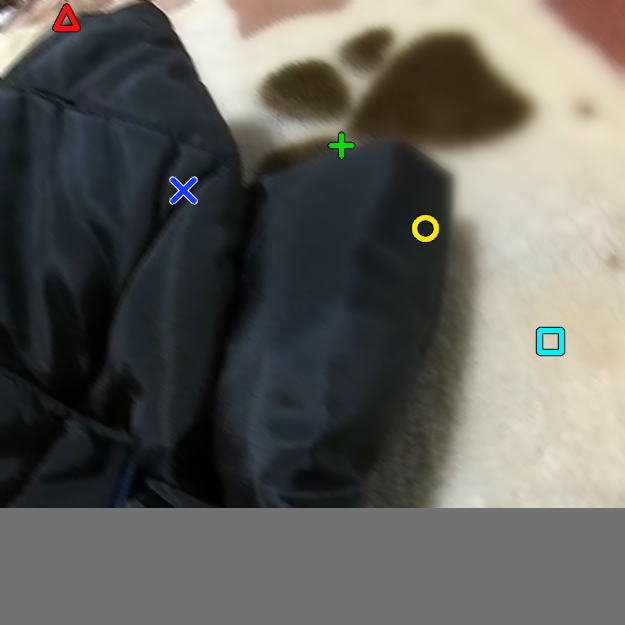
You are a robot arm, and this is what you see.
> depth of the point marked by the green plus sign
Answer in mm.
Depth: 167 millimetres.
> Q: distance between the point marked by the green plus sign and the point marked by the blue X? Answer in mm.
I get 82 millimetres.
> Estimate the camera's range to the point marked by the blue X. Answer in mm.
Maybe 103 millimetres.
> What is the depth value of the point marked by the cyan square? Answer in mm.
About 96 millimetres.
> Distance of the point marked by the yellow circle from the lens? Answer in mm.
Its depth is about 96 millimetres.
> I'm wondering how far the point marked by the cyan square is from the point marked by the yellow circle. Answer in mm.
Somewhere around 42 millimetres.
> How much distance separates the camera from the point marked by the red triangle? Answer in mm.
The depth is 448 millimetres.
